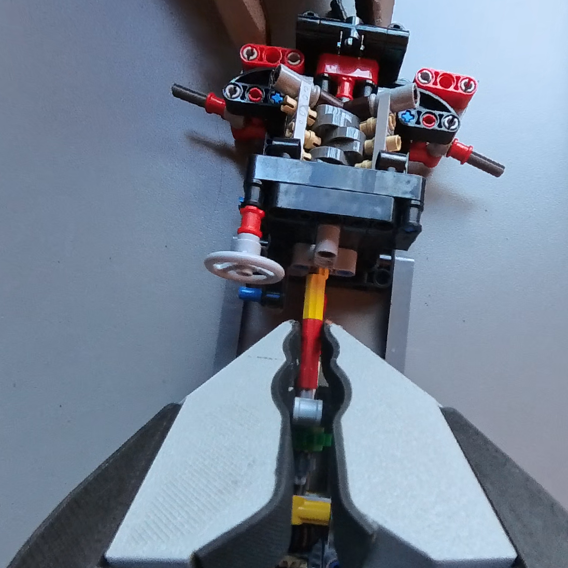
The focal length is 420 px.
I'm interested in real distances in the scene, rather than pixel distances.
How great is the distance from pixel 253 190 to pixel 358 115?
0.188 ft

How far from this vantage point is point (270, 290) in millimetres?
151

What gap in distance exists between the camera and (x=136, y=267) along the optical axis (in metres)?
0.179

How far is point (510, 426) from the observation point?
0.154 m

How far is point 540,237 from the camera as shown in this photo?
0.178 m

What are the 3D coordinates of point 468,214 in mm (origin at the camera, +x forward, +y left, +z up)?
(182, -79, 27)

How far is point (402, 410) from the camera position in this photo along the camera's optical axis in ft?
0.292

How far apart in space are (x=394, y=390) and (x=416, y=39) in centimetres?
17.5

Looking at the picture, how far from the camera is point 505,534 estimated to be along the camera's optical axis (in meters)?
0.059

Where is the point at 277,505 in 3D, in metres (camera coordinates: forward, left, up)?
(0.066, 0.001, -0.038)

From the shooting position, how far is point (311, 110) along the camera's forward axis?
0.521ft

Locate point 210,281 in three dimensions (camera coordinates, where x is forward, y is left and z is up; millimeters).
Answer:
(176, 29, -1)

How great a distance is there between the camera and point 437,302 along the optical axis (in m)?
0.171

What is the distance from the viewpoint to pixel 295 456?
124 millimetres
